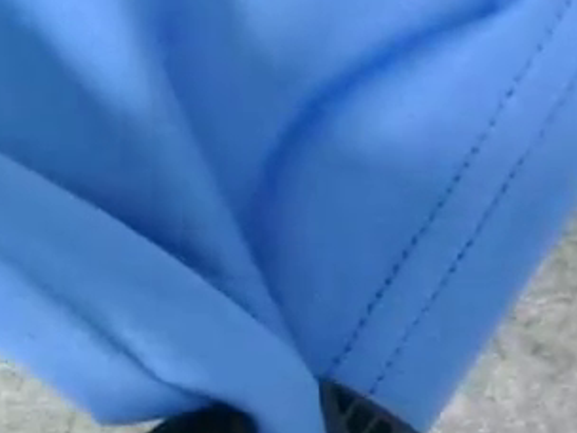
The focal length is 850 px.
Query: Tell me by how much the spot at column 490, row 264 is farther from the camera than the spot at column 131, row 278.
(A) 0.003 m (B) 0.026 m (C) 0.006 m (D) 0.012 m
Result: B
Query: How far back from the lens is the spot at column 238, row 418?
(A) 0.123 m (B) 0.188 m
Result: A
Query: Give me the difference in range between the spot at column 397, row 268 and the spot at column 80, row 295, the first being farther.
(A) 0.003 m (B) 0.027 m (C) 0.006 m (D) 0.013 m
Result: B
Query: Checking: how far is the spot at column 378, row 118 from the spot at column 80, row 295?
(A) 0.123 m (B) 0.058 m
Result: B
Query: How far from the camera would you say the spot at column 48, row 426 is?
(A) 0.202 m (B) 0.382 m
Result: A
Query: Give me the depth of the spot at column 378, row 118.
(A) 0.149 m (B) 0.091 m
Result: A
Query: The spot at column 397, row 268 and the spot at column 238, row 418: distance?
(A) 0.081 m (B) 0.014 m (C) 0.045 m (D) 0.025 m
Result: C
